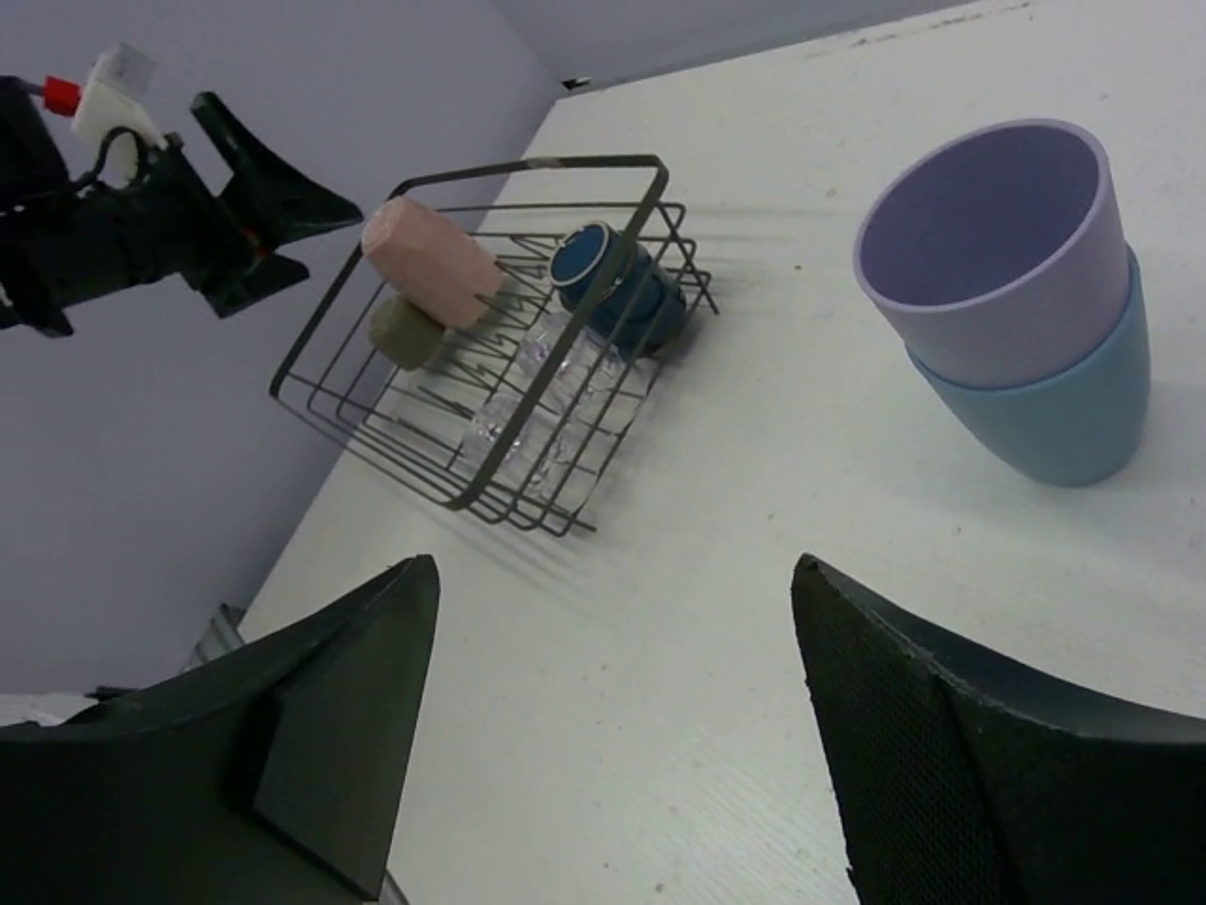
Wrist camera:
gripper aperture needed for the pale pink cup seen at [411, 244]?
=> 7 centimeters
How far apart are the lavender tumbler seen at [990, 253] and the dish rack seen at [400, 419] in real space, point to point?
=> 60 centimeters
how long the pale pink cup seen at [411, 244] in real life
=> 12 centimeters
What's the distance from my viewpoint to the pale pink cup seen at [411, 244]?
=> 63 centimeters
